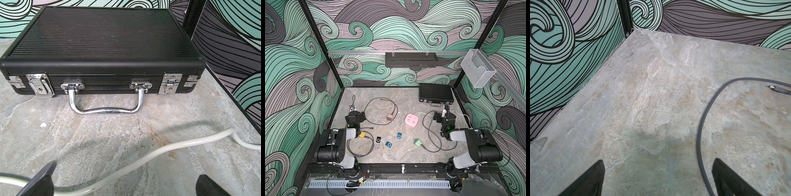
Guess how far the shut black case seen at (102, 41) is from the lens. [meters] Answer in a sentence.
Along the camera's viewing axis, the shut black case seen at (102, 41) is 0.248 meters out.
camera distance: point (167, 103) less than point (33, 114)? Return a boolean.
false
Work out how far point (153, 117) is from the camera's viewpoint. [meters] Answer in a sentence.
As far as I can tell, point (153, 117) is 0.237 meters from the camera.
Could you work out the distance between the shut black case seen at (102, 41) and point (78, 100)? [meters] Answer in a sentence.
distance from the shut black case seen at (102, 41) to point (78, 100) is roughly 0.103 meters
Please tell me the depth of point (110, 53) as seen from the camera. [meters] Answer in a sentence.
The distance between the lens and point (110, 53) is 0.228 meters.
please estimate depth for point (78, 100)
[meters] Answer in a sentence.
The range from the camera to point (78, 100) is 0.237 meters.
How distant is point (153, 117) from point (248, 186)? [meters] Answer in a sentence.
The real-world distance between point (248, 186) and point (153, 117) is approximately 0.142 meters.
